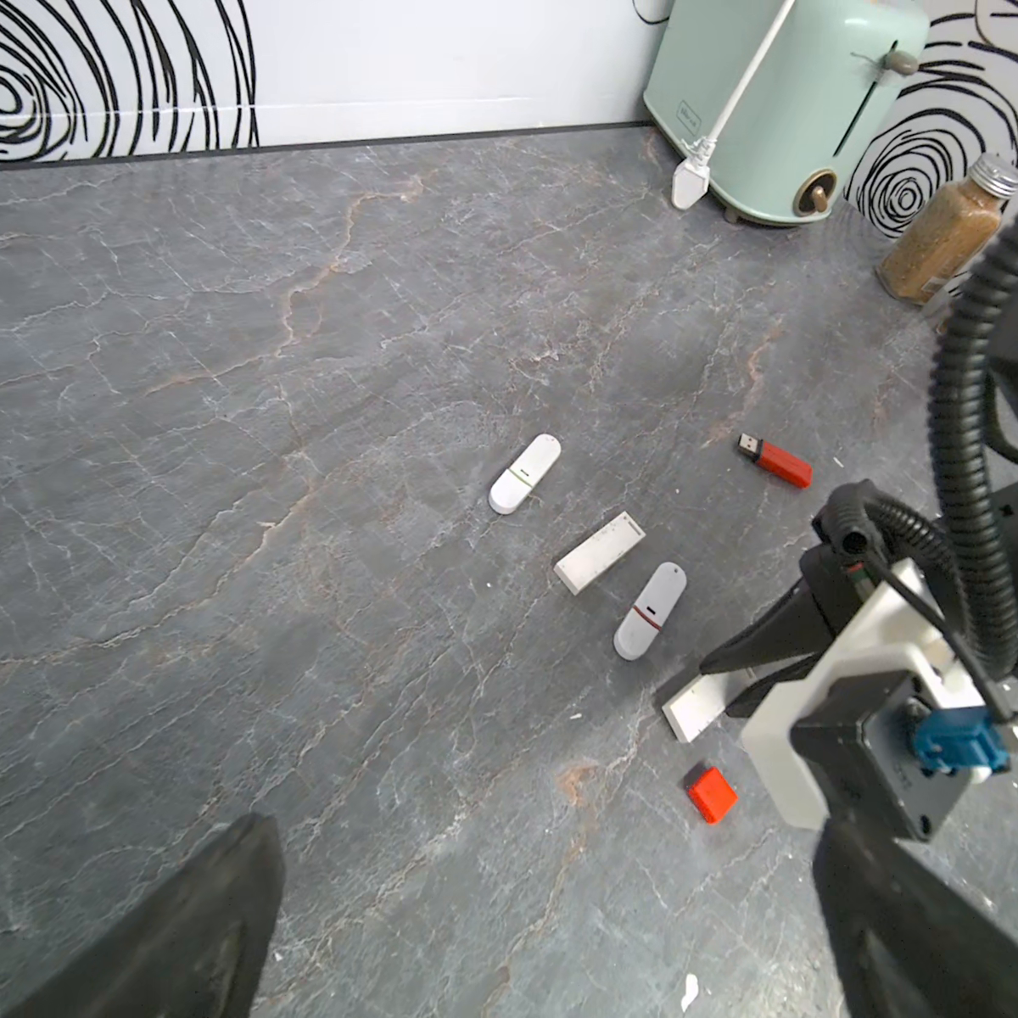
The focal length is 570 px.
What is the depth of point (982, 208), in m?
0.493
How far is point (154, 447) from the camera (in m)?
0.270
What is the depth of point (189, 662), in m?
0.230
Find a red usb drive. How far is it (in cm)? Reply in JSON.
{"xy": [777, 461], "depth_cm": 37.9}
